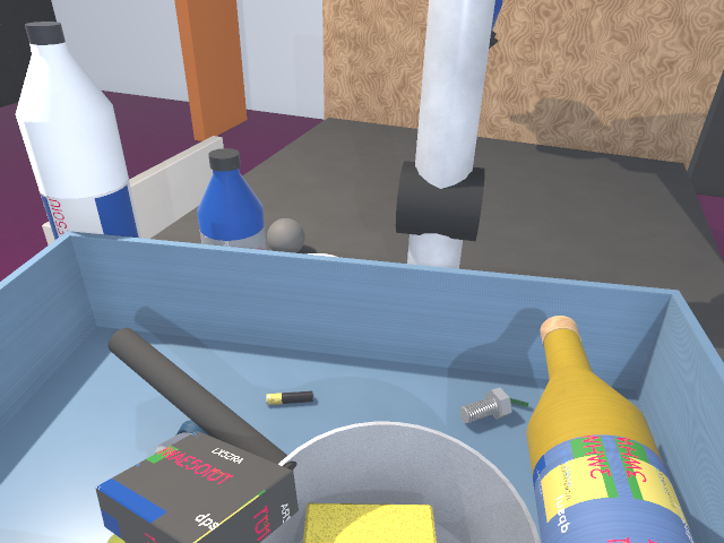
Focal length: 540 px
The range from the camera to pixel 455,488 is 38.7 cm.
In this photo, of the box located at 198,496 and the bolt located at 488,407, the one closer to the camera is the box.
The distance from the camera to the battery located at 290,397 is 51.8 cm.
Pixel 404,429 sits 38.1 cm from the camera.
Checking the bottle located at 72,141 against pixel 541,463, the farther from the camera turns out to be the bottle located at 72,141.
